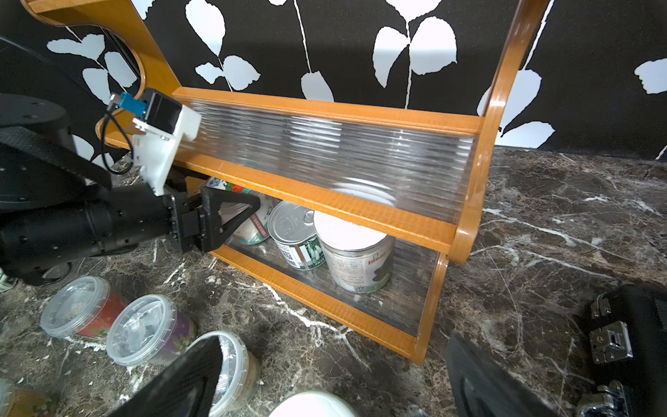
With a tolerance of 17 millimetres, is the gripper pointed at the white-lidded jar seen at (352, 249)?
no
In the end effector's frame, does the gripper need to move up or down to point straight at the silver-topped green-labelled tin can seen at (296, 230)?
down
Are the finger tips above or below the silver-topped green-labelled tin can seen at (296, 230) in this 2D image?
below
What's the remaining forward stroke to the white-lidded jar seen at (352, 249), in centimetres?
11.2
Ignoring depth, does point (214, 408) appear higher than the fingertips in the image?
no
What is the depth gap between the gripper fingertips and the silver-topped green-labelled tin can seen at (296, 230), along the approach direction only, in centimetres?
18.4
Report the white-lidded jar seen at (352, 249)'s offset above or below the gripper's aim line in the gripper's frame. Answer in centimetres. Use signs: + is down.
3.2
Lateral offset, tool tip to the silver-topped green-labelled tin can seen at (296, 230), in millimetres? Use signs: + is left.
44
